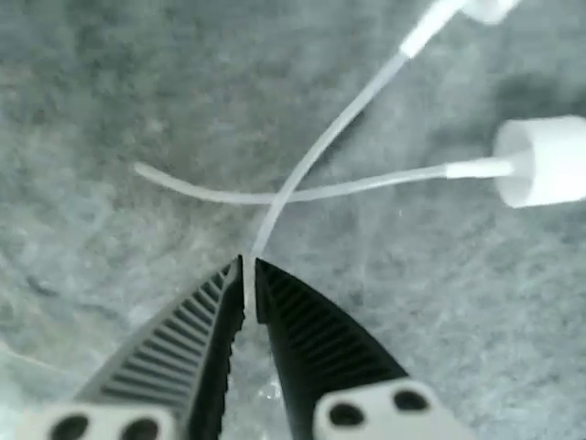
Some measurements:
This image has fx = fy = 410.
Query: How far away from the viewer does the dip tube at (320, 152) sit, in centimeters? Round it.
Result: About 12 cm.
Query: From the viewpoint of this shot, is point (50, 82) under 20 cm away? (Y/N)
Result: Y
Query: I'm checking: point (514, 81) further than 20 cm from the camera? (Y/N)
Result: N
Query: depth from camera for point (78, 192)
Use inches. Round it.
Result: Approximately 5 in.
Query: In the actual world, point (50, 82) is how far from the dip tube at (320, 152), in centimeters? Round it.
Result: They're about 7 cm apart.
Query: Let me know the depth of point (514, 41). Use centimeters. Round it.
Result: It's roughly 10 cm from the lens.
